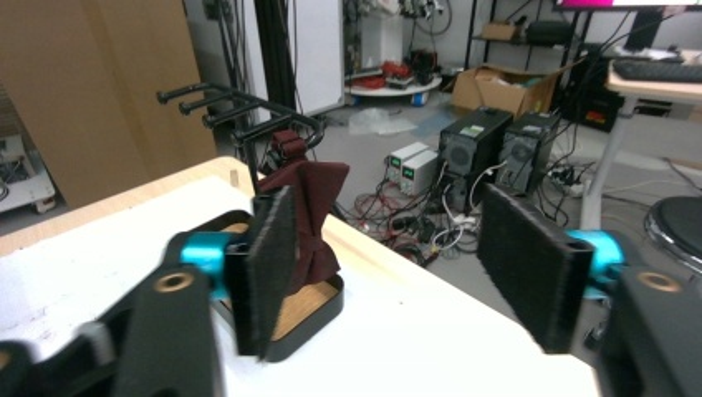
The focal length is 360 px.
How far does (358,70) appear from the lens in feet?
9.930

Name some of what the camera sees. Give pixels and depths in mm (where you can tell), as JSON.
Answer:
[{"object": "dark red fabric bow tie", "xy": [308, 217]}, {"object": "black metal rack", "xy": [235, 111], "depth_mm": 299}]

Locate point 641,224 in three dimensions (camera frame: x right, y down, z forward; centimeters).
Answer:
(126.2, 11.5, 154.9)

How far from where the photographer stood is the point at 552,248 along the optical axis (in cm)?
7.3

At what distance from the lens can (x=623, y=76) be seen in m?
1.043

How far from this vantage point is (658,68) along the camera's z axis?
1.061 meters

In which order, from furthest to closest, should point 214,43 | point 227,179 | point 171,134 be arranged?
point 214,43
point 171,134
point 227,179

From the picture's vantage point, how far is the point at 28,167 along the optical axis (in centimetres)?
172.5

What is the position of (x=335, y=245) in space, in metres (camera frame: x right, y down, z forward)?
(-0.020, 0.062, 0.468)

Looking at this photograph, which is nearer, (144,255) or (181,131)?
(144,255)

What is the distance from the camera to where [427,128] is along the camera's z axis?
252.6 cm

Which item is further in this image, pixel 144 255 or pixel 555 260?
pixel 144 255

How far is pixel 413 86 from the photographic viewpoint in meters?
2.900

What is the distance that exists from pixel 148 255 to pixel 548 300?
45.9cm

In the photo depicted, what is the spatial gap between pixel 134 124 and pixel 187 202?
1458 millimetres

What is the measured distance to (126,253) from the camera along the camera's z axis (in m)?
0.435

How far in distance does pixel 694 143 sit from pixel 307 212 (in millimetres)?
2500

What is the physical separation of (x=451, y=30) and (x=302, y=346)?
3.369 metres
